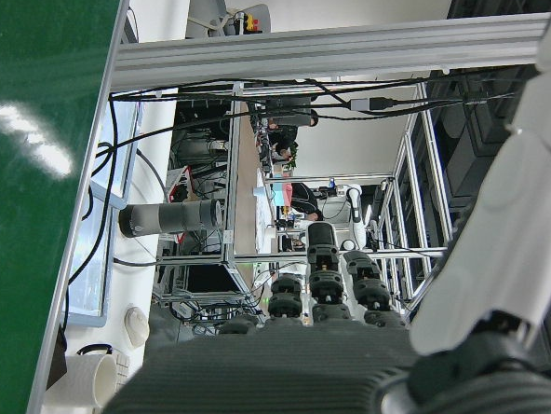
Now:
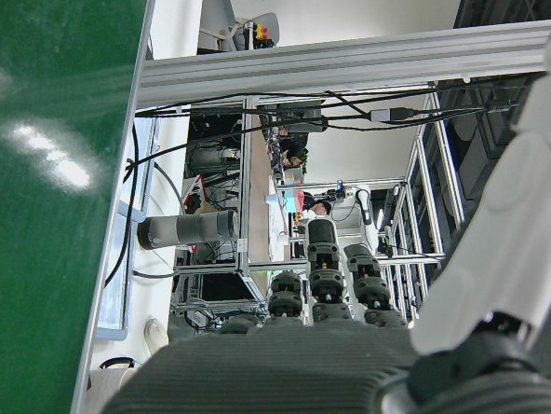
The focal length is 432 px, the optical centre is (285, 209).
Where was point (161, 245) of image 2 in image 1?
[143, 233]
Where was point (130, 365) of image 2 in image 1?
[108, 352]
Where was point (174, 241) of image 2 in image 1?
[156, 229]
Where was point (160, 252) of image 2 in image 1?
[142, 240]
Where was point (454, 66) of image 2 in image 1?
[434, 57]
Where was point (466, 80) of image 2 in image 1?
[448, 70]
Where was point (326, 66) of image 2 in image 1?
[307, 54]
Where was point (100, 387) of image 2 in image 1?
[76, 373]
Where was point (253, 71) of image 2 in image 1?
[234, 56]
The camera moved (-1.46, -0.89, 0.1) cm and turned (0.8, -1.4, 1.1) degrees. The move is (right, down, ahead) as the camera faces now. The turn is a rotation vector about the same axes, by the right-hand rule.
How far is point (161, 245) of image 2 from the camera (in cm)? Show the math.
Same point in image 1: (143, 233)
Lens distortion: small
With the camera's turn undone = (143, 233) rotated by (-0.8, 1.4, -1.1) degrees = (155, 241)
Parallax in x = 155 - 161 = -6 px, too small to triangulate
Estimated depth ~ 102.4 cm
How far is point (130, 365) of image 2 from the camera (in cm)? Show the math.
Same point in image 1: (108, 352)
Lens distortion: small
With the camera's turn undone = (108, 352) rotated by (-0.8, 1.4, -1.1) degrees = (122, 361)
Parallax in x = 122 - 130 = -8 px, too small to triangulate
Estimated depth ~ 82.5 cm
